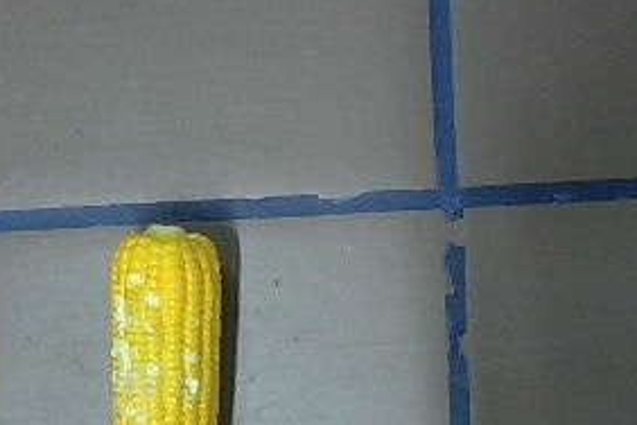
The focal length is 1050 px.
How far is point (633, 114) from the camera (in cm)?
48.7
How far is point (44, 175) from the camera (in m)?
0.493
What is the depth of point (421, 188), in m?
0.493
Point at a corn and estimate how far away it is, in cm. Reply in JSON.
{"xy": [163, 267], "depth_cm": 45.8}
